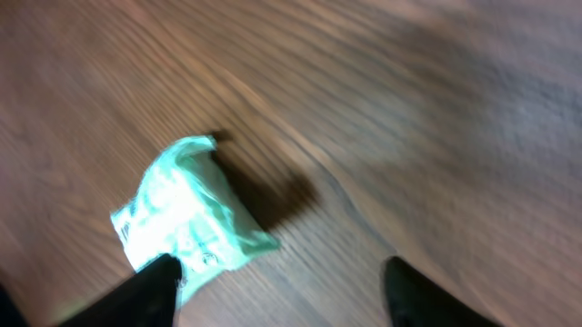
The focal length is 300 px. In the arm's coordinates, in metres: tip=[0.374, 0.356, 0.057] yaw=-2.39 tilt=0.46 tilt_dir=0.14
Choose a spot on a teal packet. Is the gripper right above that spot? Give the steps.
Teal packet: at (185, 219)
Going straight down, the gripper lands at: (333, 212)
Gap right in the picture ~ -0.060 m
Gap up in the picture ~ 0.002 m
Picture right, in the arm's axes = (cos(yaw), sin(yaw)) = (cos(-2.39), sin(-2.39)) = (-0.731, -0.683)
Picture up, in the arm's axes = (-sin(yaw), cos(yaw)) = (0.683, -0.731)
Move = gap right * picture right + gap up * picture up = -0.060 * (-0.731, -0.683) + 0.002 * (0.683, -0.731) = (0.045, 0.040) m
New position = tip + move = (0.374, 0.356) + (0.045, 0.040) = (0.419, 0.396) m
Distance to move = sqrt(0.045**2 + 0.040**2) = 0.060 m
Lined up (within 0.02 m)? 0.060 >= 0.02, so no
